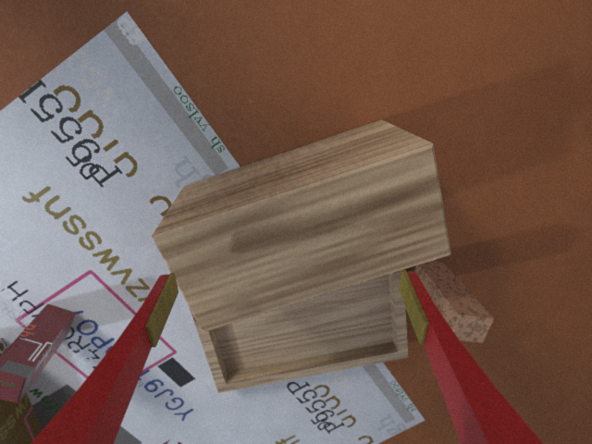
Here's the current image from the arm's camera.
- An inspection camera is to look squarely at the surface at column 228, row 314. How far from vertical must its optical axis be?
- About 0 degrees.
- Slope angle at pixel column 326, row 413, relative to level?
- About 0 degrees.
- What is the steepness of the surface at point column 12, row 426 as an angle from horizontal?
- About 90 degrees.
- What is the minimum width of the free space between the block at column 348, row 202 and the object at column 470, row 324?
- About 43 millimetres.
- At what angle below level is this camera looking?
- About 67 degrees.
